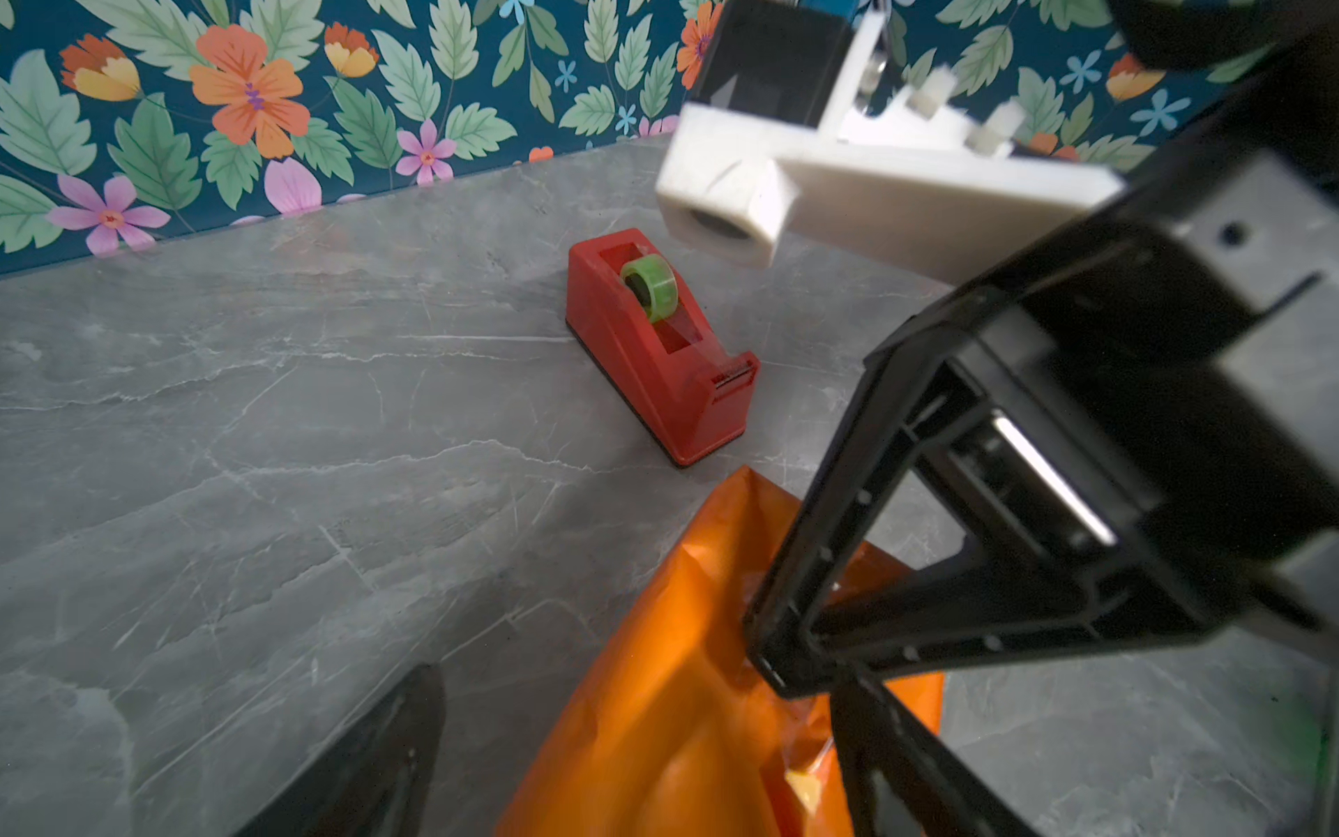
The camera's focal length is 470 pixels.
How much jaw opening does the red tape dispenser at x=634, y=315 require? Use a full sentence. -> From the image, the width of the red tape dispenser at x=634, y=315 is estimated at 7.5 centimeters.
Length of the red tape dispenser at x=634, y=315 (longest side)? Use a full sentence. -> From one end to the other, the red tape dispenser at x=634, y=315 is roughly 16.2 centimeters.
